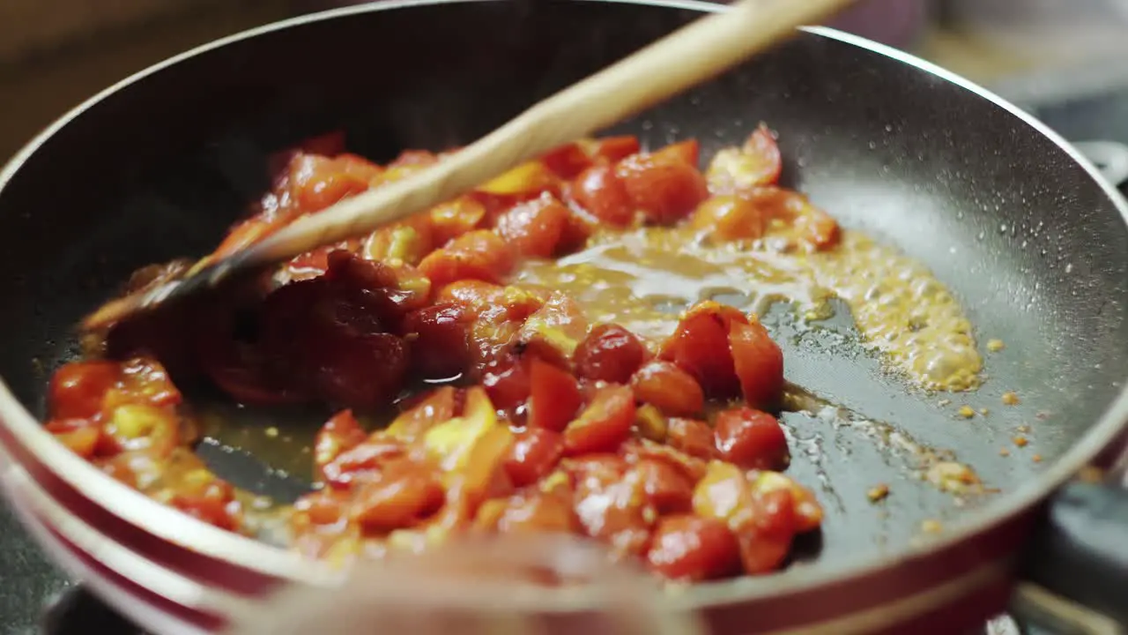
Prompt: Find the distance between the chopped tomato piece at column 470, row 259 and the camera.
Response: About 14.6 in

